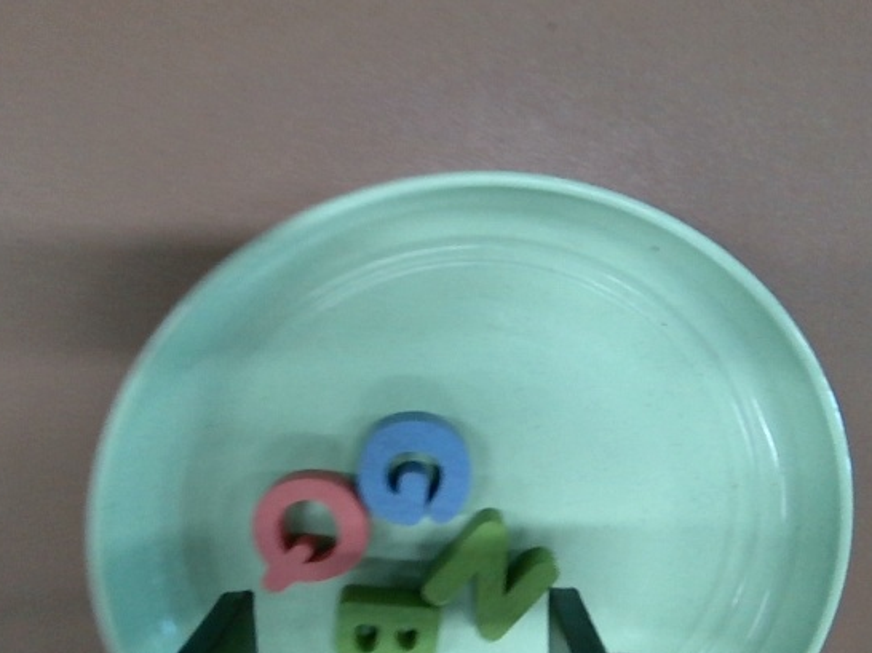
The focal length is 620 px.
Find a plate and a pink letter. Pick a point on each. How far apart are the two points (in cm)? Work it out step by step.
Plate: at (638, 399), depth ≈ 17.4 cm
Pink letter: at (294, 559), depth ≈ 17.5 cm
Gap across the image ≈ 10.7 cm
Depth gap = 17.5 − 17.4 = 0.1 cm
Distance = √(gap across the image² + depth gap²) = √(10.7² + 0.1²) = 10.7 cm
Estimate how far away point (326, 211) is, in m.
0.140
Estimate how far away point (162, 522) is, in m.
0.166
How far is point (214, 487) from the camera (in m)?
0.172
